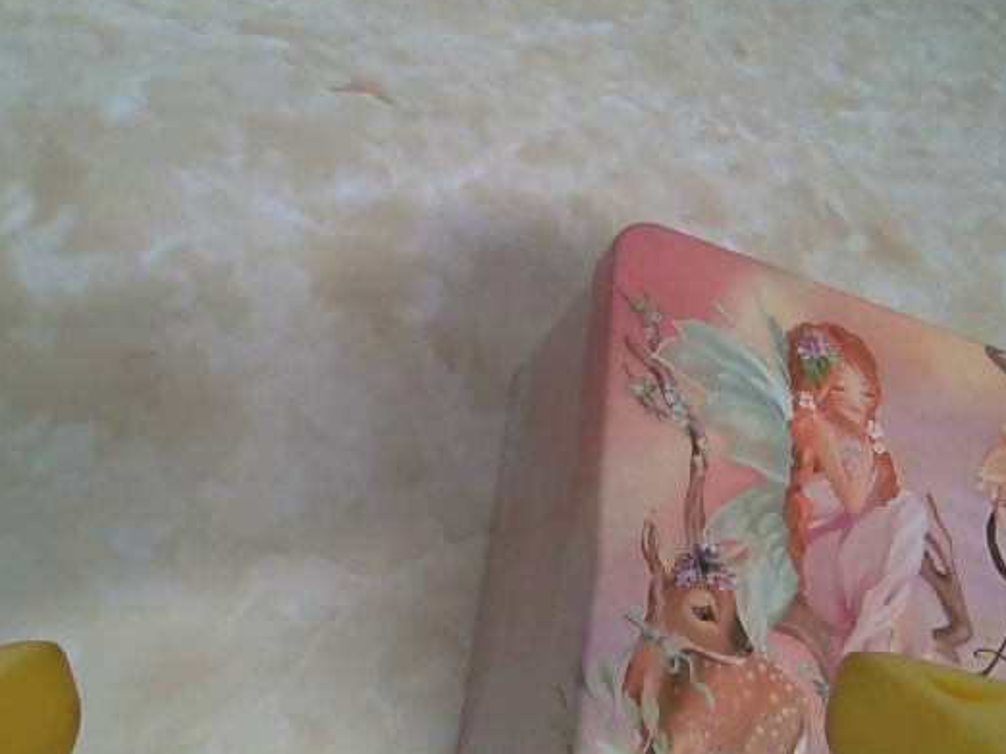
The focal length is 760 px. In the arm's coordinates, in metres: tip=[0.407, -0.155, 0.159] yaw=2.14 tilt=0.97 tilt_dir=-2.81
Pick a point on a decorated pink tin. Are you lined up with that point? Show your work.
Decorated pink tin: pixel (767, 523)
Going straight down, the gripper lands at: (292, 749)
Gap right in the picture ≈ 0.103 m
Gap up in the picture ≈ 0.049 m
Picture right, in the arm's axes = (cos(yaw), sin(yaw)) = (cos(2.14), sin(2.14)) = (-0.539, 0.842)
Picture up, in the arm's axes = (-sin(yaw), cos(yaw)) = (-0.842, -0.539)
Move = gap right × picture right + gap up × picture up = 0.103 × (-0.539, 0.842) + 0.049 × (-0.842, -0.539) = (-0.097, 0.060) m
Target = tip + move = (0.407, -0.155) + (-0.097, 0.060) = (0.310, -0.095) m
Length of the move = √((-0.097)² + 0.060²) = 0.114 m
Lined up (within 0.02 m)? 0.114 ≥ 0.02, so no
